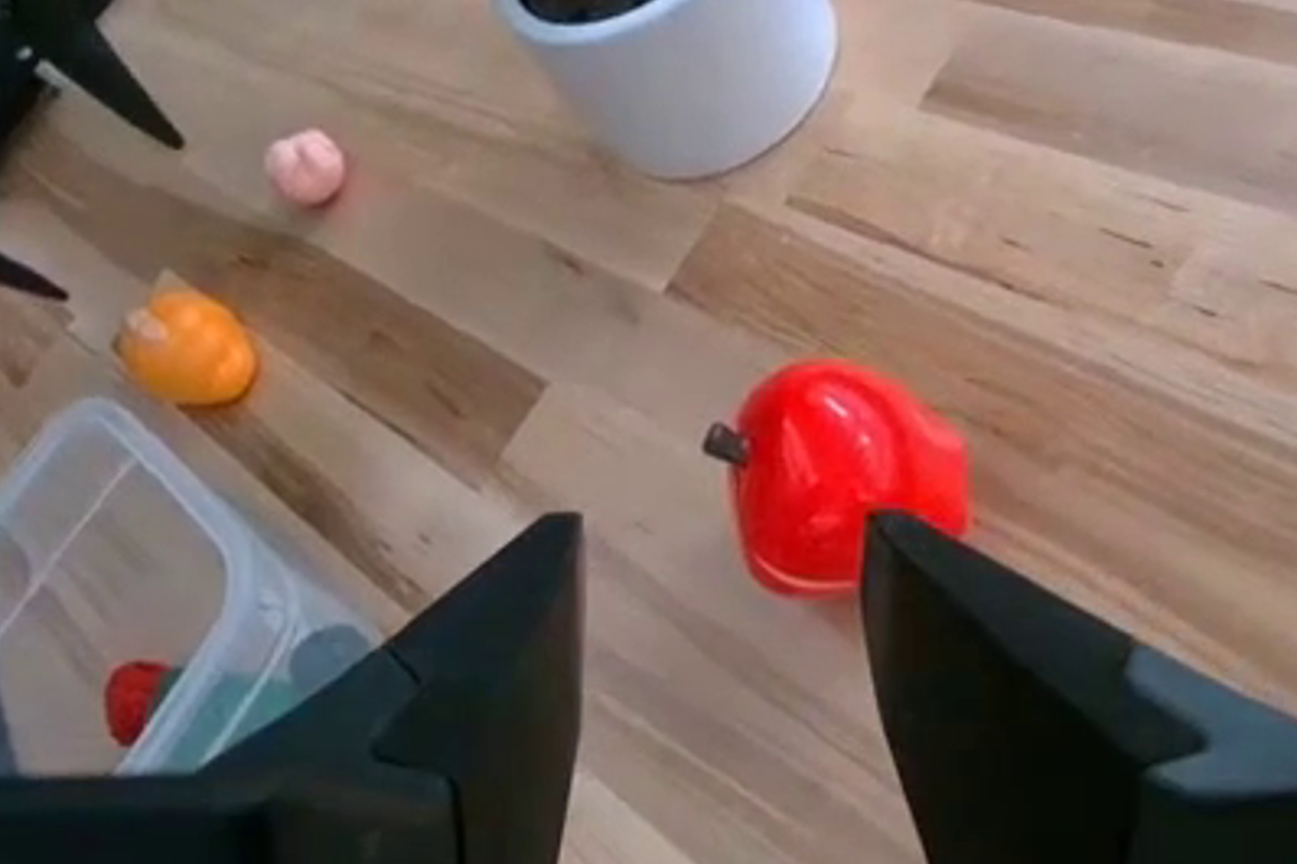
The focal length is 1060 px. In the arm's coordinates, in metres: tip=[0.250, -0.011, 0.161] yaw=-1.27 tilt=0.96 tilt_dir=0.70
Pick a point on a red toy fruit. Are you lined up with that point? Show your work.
Red toy fruit: at (845, 451)
Where the gripper would land if it went straight down: (1039, 773)
Error right in the picture ≈ -0.023 m
Error up in the picture ≈ 0.067 m
Picture right, in the arm's axes = (cos(yaw), sin(yaw)) = (cos(-1.27), sin(-1.27)) = (0.296, -0.955)
Picture up, in the arm's axes = (-sin(yaw), cos(yaw)) = (0.955, 0.296)
Move = error right × picture right + error up × picture up = -0.023 × (0.296, -0.955) + 0.067 × (0.955, 0.296) = (0.057, 0.042) m
New position = tip + move = (0.250, -0.011) + (0.057, 0.042) = (0.307, 0.031) m
Length of the move = √(0.057² + 0.042²) = 0.071 m
Lined up (within 0.02 m)? 0.071 ≥ 0.02, so no
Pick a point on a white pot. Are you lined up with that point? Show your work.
White pot: at (692, 76)
Where the gripper would land if it went straight down: (1039, 773)
Error right in the picture ≈ -0.060 m
Error up in the picture ≈ 0.199 m
Picture right, in the arm's axes = (cos(yaw), sin(yaw)) = (cos(-1.27), sin(-1.27)) = (0.296, -0.955)
Picture up, in the arm's axes = (-sin(yaw), cos(yaw)) = (0.955, 0.296)
Move = error right × picture right + error up × picture up = -0.060 × (0.296, -0.955) + 0.199 × (0.955, 0.296) = (0.172, 0.116) m
New position = tip + move = (0.250, -0.011) + (0.172, 0.116) = (0.422, 0.105) m
Length of the move = √(0.172² + 0.116²) = 0.207 m
Lined up (within 0.02 m)? 0.207 ≥ 0.02, so no
